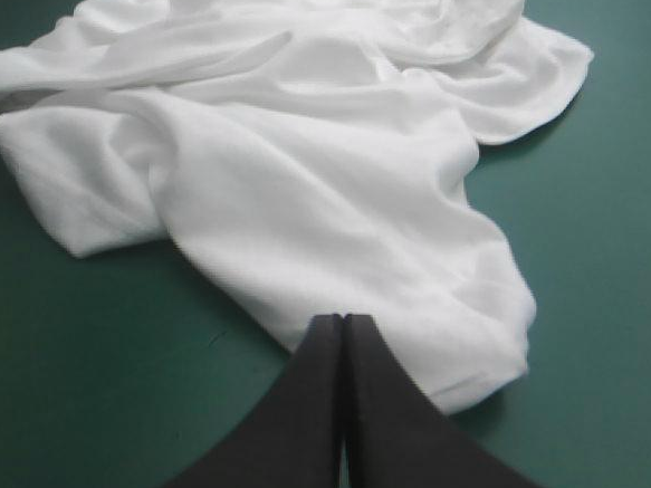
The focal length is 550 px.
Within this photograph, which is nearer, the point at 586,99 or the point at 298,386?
the point at 298,386

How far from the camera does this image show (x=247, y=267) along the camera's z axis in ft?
0.618

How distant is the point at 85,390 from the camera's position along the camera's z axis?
6.50 inches

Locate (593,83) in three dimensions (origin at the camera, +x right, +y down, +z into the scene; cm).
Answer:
(14.7, -8.9, 29.9)

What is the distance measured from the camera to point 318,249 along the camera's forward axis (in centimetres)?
19.1

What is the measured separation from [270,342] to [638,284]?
13.7cm

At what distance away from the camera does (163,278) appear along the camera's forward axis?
193 millimetres

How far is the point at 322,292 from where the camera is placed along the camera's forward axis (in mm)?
181

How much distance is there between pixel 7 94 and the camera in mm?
246

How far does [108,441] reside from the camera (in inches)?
6.16

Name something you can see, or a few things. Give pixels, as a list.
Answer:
- T-shirt [313,168]

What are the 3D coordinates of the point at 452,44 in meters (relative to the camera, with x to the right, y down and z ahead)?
(0.071, -0.112, 0.302)

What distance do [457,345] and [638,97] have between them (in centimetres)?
20.9

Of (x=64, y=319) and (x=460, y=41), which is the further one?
(x=460, y=41)

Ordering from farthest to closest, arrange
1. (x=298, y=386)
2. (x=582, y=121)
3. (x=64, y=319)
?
(x=582, y=121)
(x=64, y=319)
(x=298, y=386)

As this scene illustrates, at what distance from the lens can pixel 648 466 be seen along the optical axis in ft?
0.534

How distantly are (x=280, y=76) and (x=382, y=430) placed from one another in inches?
8.12

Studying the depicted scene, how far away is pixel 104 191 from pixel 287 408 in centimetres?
15.4
